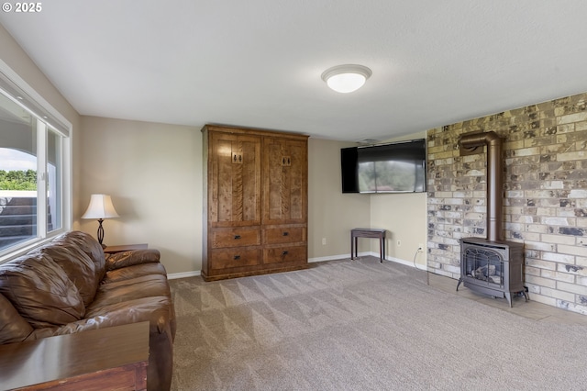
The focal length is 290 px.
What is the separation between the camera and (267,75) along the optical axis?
255 cm

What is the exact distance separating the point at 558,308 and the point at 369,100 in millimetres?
3086

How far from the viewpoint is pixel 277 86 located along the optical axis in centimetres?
281

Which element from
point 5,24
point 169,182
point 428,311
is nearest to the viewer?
point 5,24

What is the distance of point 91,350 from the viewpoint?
45.5 inches

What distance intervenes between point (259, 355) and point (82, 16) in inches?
102

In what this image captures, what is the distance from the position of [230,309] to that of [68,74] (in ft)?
8.93

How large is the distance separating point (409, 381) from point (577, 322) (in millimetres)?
2186

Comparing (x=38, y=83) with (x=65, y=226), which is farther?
(x=65, y=226)

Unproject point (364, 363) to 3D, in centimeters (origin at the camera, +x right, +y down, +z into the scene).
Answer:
(53, 125, 213)

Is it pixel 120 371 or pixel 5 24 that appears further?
pixel 5 24

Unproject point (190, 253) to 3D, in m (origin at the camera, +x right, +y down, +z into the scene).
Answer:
(-1.58, 0.89, 4.37)

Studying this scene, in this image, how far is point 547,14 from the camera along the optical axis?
5.52 ft

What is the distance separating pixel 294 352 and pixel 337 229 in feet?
11.4

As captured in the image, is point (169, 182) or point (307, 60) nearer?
point (307, 60)

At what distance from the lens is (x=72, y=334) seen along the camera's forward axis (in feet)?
4.25

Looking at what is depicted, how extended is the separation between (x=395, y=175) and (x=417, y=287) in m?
1.90

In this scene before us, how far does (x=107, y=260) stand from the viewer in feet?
9.73

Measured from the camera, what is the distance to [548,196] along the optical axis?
3.24 m

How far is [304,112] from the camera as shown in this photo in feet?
12.0

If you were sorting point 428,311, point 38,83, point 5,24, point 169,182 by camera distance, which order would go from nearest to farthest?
1. point 5,24
2. point 38,83
3. point 428,311
4. point 169,182

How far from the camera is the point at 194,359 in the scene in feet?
7.14

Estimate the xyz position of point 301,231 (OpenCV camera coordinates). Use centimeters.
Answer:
(13, 61, 482)
